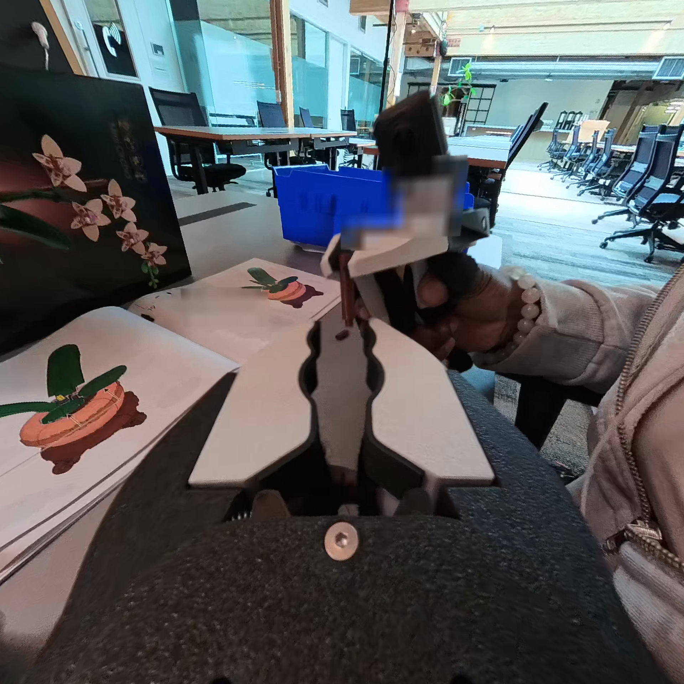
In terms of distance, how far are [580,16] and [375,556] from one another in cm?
745.6

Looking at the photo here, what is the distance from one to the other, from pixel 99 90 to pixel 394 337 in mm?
332

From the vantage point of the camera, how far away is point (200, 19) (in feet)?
13.059

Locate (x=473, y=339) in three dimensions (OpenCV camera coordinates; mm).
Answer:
(99, -2, 215)

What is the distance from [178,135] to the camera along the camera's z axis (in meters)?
2.147

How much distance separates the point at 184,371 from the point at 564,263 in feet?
10.320

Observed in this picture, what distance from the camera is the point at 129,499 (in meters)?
0.060

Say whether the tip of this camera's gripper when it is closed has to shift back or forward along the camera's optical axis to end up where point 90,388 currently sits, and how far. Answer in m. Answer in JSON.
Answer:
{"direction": "forward", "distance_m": 0.072}

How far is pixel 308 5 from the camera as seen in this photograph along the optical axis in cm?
480.9

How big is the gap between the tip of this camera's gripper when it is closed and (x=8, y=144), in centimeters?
28.1

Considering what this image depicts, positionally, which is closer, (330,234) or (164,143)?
(330,234)

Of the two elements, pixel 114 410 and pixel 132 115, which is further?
pixel 132 115

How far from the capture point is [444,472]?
64mm

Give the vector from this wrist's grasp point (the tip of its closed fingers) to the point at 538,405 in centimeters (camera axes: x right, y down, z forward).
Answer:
(20.0, 7.4, 14.9)

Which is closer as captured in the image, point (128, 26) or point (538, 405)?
point (538, 405)

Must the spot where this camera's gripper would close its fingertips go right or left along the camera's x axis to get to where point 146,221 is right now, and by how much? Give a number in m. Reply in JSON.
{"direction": "left", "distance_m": 0.209}

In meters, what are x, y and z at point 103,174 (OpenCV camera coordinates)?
(-0.216, -0.152, 0.260)

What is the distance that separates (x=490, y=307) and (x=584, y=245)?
146.18 inches

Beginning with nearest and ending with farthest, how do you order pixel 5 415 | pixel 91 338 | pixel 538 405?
pixel 5 415 → pixel 91 338 → pixel 538 405

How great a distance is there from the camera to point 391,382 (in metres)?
0.090

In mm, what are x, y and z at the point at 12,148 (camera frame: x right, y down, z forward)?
(-240, -140, 208)

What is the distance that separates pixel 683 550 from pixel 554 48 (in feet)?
25.535

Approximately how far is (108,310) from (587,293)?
0.428 m

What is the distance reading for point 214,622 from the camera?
0.135ft

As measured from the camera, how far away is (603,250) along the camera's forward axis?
278.3cm

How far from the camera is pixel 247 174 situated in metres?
4.954

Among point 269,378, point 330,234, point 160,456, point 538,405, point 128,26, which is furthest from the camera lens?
point 128,26
